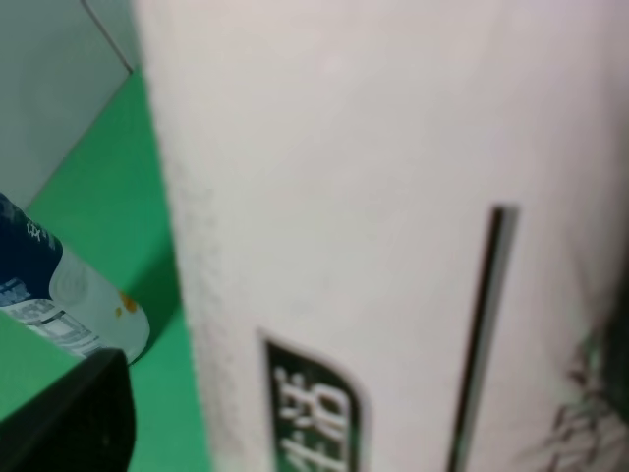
1. Taking depth into account, what's the distance between the white blue bottle at pixel column 69, row 306 and pixel column 116, row 345?
49 mm.
2. What's the depth of pixel column 156, row 274 in this frame?
431 mm.
3. Say which is more distant from the camera: pixel column 88, row 79 or pixel column 116, row 345.
Pixel column 88, row 79.
4. Figure out the depth difference between pixel column 150, row 180 and the closer pixel column 168, row 440
134 mm.
5. is pixel column 178, row 366 further away than 700 mm from cam
Nope.
